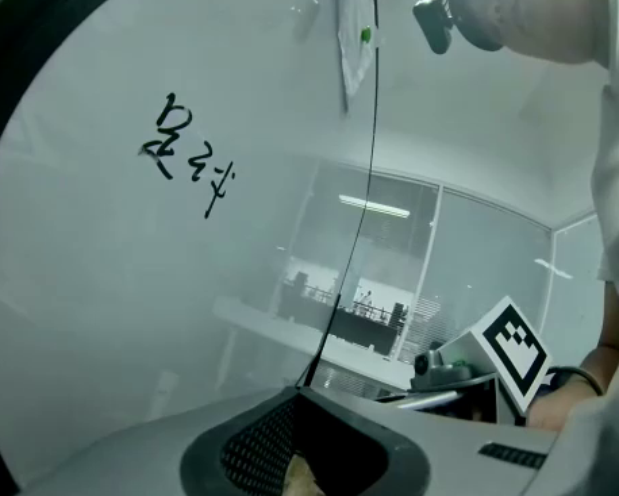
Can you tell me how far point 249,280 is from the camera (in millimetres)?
137

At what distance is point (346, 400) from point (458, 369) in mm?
88

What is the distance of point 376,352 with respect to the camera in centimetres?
159.5

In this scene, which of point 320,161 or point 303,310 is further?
point 303,310

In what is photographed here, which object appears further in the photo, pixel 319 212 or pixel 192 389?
pixel 319 212

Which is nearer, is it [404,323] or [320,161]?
[320,161]

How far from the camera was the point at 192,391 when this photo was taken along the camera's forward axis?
93 mm

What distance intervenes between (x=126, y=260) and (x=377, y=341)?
1.877 m

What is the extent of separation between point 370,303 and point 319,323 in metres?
1.188

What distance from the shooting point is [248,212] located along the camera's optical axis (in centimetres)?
11.7

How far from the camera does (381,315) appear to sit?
1668mm

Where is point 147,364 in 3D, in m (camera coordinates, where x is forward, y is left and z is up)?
(0.062, 0.069, -0.047)

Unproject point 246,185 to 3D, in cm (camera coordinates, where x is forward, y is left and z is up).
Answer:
(11.0, 3.4, 3.5)

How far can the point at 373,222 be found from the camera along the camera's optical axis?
187.9 cm

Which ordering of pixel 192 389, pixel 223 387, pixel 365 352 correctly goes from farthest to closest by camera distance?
pixel 365 352 > pixel 223 387 > pixel 192 389

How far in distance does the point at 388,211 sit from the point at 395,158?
551mm

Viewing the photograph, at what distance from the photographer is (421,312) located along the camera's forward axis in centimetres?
158.6

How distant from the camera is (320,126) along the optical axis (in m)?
0.193

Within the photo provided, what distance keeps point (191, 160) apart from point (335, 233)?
1.277ft

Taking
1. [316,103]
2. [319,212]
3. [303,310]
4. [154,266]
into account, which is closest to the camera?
[154,266]

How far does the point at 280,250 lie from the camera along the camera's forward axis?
17.9 cm

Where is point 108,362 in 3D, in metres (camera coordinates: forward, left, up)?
(0.045, 0.071, -0.037)

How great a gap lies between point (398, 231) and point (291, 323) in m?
1.737
